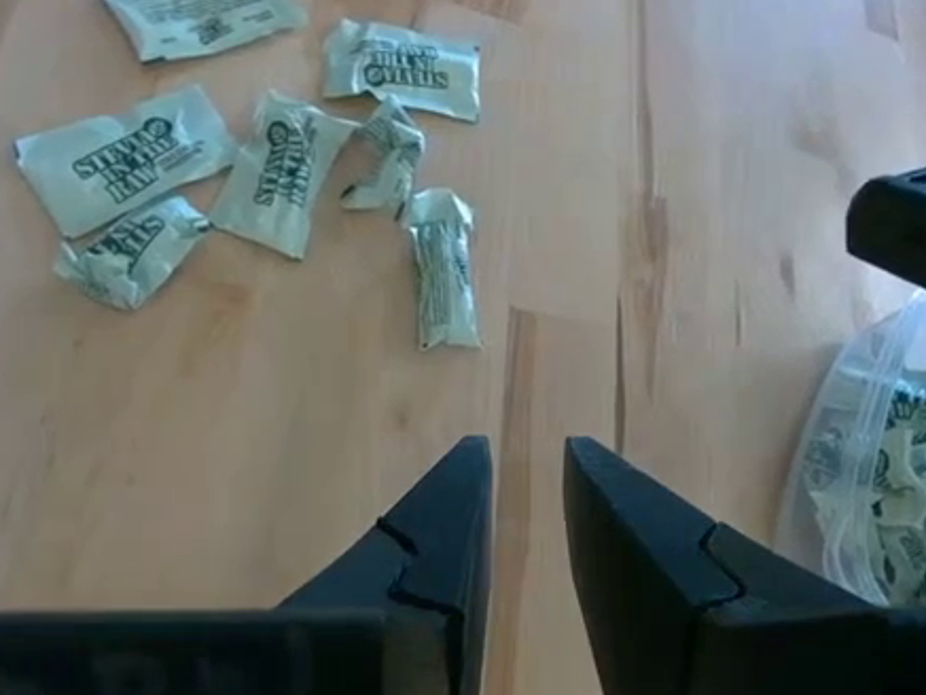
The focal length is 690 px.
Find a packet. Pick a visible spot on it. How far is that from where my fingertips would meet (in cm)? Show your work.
Where the fingertips would meet: at (544, 473), depth: about 10.9 cm
Packet: at (102, 166), depth: about 21.3 cm
Forward = object depth - fingertip depth = 21.3 - 10.9 = 10.4 cm
Right of the fingertips: about -12.6 cm
Down from the fingertips: about -7.7 cm
Total distance = sqrt(forward^2 + right^2 + down^2) = sqrt(10.4^2 + (-12.6)^2 + (-7.7)^2) = 18.1 cm
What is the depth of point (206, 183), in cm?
22.3
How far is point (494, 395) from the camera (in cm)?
23.7
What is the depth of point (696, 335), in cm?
27.3
